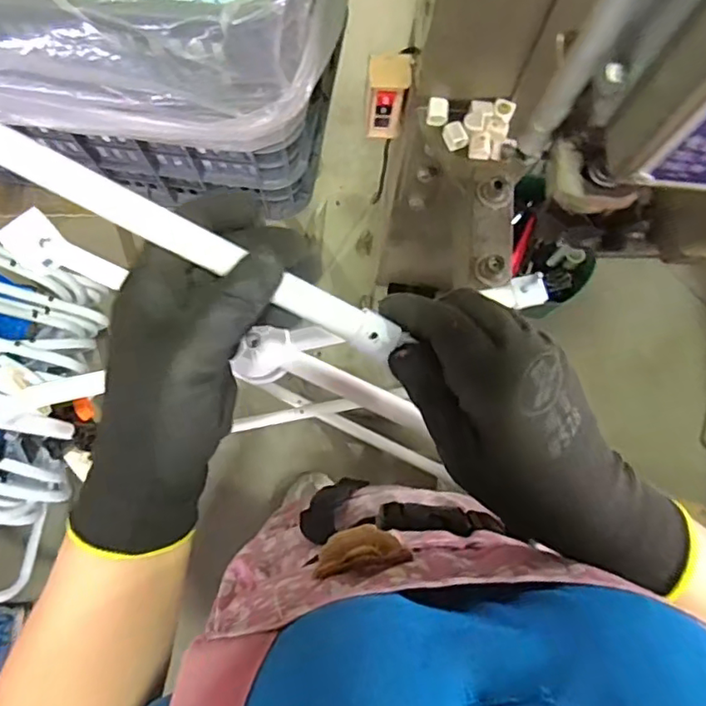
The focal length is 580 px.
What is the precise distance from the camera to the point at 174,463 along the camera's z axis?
0.845 feet

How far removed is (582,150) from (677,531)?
6.93 inches

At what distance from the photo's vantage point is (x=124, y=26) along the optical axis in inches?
17.31

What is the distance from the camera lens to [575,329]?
61.57 inches

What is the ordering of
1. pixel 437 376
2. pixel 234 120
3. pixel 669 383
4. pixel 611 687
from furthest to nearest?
pixel 669 383, pixel 234 120, pixel 437 376, pixel 611 687

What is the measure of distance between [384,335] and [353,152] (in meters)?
1.38

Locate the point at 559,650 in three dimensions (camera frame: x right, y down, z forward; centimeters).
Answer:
(6.6, 9.5, 20.3)

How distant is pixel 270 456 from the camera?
4.731 ft

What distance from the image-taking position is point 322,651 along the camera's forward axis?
0.690 ft

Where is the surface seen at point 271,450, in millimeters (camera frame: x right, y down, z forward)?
(-199, 229, 1441)

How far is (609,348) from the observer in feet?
5.11

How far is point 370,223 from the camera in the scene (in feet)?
4.68

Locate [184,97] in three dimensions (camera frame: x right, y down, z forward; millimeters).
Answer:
(-162, -245, 531)

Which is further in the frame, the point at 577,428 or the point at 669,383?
the point at 669,383

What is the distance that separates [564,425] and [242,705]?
16.2cm

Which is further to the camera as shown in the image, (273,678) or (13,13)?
(13,13)

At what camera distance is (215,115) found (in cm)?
55.4

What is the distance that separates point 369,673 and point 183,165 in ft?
2.18

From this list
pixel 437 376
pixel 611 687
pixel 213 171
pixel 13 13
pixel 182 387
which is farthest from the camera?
pixel 213 171

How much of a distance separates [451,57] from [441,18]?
0.142ft

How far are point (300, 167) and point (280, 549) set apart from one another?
0.47m

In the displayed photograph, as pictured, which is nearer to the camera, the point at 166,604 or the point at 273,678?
the point at 273,678

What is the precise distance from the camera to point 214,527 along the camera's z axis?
4.689 ft
